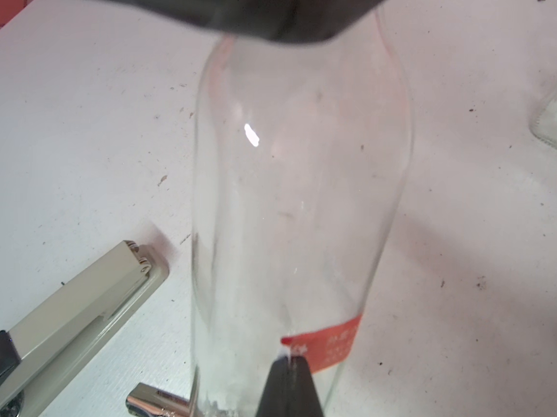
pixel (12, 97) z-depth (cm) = 36.1
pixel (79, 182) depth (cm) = 30.2
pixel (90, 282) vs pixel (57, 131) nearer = pixel (90, 282)
